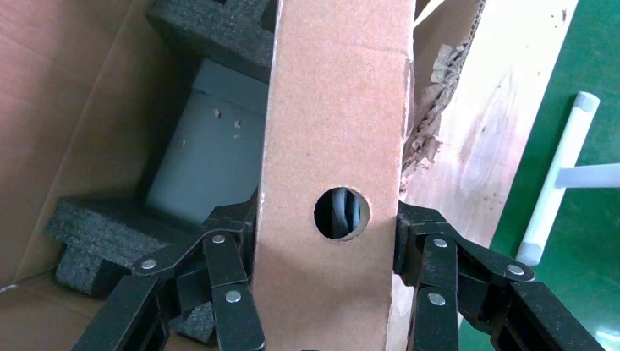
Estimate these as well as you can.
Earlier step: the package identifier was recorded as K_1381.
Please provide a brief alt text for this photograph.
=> Robot gripper holding cardboard with a round hole
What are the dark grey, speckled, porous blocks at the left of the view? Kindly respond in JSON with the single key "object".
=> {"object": "foam padding"}
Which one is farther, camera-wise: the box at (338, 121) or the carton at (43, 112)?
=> the carton
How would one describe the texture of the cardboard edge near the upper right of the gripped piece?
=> The edge is rough, ragged and torn.
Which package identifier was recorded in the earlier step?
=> K_1381
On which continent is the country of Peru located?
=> Peru is located in South America.
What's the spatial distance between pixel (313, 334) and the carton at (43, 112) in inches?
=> approx. 12.5 inches
